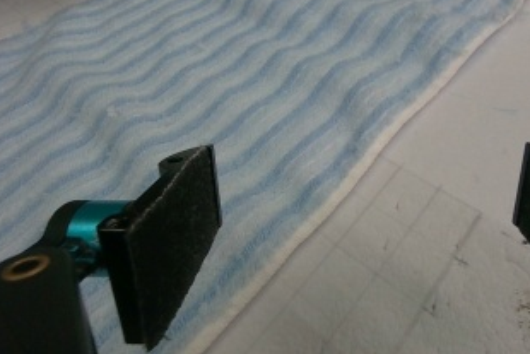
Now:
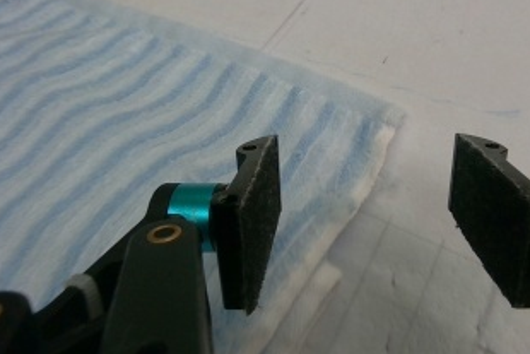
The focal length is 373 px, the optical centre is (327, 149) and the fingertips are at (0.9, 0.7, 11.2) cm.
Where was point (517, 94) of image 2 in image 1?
[517, 99]
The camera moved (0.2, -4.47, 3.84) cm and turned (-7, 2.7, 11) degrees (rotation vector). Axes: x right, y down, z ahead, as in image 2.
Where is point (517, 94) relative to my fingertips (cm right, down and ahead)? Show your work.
In image 1: (517, 99)
Lens distortion: small
With the camera's turn undone = (517, 99) rotated by (7, -2.7, -11) degrees = (483, 19)
Shift in y = 19 − 94 = -75 px
Pixels from centre = 19 − 149 = -130 px
Depth = (focal length × move down − pixels from centre × move ahead) / shift = (373 × (-4.47) − (-130) × 3.84) / (-75) = (-1667.31 − (-499.2)) / (-75) = -1168.11 / (-75) = 15.6 cm
Right of the camera = (x − centre x) × depth / focal length = (517 − 327) × 15.6 / 373 = 7.9 cm
Down from the camera = (y − centre y) × depth / focal length = (94 − 149) × 15.6 / 373 = -2.3 cm
From the fingertips = (right, down, depth) − fingertips = (7.9, -2.3, 15.6) − (0.9, 0.7, 11.2) = (7.0, -3.0, 4.4) cm
Would closing now pinch that exact spot? no
